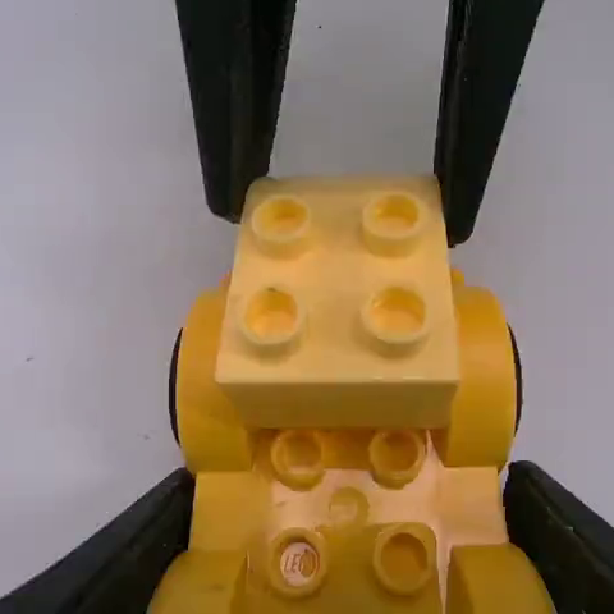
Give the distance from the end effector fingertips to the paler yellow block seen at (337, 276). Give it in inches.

1.7 inches

